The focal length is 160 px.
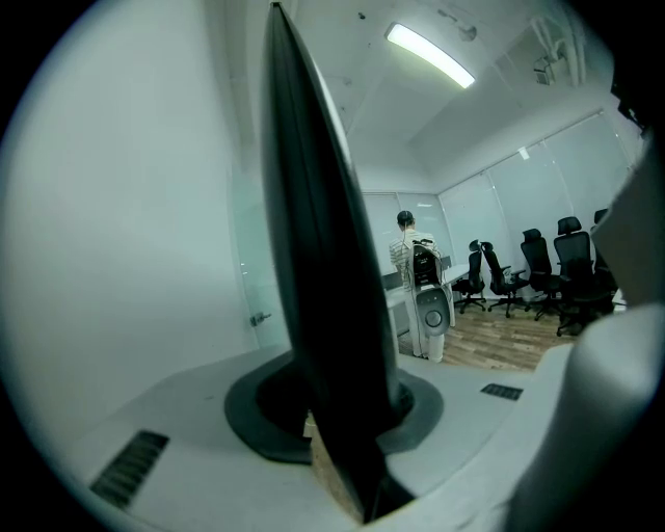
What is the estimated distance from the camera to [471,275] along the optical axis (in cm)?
183.0

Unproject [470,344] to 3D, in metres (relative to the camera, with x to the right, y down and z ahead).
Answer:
(1.637, 0.943, 1.402)

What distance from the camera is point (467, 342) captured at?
1.46 m

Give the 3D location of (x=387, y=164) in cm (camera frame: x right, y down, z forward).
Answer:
(97.5, -183.2, 246.9)

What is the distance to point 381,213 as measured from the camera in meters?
2.33

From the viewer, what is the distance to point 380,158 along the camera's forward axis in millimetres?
2451

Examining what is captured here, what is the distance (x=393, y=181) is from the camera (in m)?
2.46

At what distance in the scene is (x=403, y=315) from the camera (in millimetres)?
2178

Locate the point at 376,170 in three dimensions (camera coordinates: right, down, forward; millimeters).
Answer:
(748, -1634, 2407)

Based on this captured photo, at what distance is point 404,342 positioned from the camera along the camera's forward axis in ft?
6.31

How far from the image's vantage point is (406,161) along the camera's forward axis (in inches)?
101.33

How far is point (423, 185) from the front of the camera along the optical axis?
2587mm
